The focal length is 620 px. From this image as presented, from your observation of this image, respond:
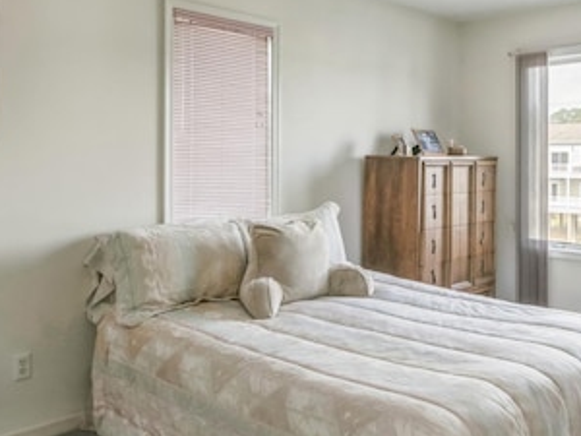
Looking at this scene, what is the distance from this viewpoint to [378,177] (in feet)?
14.8

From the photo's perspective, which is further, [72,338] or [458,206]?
[458,206]

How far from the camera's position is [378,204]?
14.8 feet

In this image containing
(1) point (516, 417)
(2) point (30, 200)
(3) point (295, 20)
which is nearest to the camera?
(1) point (516, 417)

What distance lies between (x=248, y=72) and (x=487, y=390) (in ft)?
8.38

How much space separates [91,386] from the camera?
3246mm

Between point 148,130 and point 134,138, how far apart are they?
0.09 meters

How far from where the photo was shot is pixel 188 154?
366cm

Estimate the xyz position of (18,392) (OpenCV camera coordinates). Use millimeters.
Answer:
(-1255, 795, 3209)

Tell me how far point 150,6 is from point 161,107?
558 millimetres

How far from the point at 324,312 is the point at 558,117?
2943 mm

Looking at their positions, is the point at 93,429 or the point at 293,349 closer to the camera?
the point at 293,349

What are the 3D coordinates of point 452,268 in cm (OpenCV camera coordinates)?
(121, 37, 461)

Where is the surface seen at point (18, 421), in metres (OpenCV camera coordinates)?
(-1.25, 0.93, 3.22)

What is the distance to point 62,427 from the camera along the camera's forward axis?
3.34 metres

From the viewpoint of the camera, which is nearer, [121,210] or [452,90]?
[121,210]

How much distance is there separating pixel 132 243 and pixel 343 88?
6.81 feet

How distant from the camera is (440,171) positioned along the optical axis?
445 centimetres

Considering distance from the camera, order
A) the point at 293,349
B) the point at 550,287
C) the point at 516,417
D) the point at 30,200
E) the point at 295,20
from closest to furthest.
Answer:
1. the point at 516,417
2. the point at 293,349
3. the point at 30,200
4. the point at 295,20
5. the point at 550,287

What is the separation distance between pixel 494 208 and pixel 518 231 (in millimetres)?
272

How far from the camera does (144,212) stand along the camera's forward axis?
11.5 feet

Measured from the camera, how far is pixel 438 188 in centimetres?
445

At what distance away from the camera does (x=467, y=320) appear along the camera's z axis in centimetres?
271
